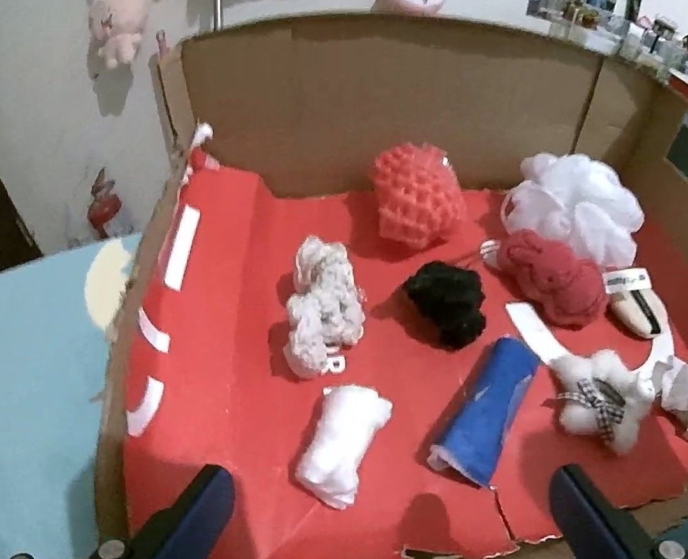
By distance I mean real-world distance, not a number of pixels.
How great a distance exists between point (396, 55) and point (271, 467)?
239 mm

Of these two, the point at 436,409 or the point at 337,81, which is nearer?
the point at 436,409

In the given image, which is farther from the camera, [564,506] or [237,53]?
[237,53]

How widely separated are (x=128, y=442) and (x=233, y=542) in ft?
0.185

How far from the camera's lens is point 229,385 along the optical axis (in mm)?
168

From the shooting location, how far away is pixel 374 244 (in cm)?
25.0

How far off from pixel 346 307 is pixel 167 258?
96mm

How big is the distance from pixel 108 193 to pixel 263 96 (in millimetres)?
1169

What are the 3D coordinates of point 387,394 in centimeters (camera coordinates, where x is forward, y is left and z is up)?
(17.8, -2.1, -5.4)

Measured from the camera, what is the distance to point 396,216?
8.42 inches

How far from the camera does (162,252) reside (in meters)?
0.176

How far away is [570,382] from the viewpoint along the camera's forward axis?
16.7cm

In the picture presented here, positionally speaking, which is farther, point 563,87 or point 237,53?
point 563,87

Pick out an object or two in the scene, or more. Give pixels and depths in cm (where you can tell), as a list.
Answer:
- black scrunchie (446, 304): 17.7 cm
- cardboard box (377, 100): 23.8 cm
- coral knobbly sponge (415, 195): 21.1 cm
- white mesh pouf (578, 208)
- blue roll (488, 413): 15.0 cm
- white wad (341, 444): 14.2 cm

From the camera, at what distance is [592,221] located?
8.16 inches

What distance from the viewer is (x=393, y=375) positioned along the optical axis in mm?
185

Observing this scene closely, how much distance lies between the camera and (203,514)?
0.269ft

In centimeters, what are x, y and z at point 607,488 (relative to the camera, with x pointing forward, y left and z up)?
(13.4, -12.4, -9.4)
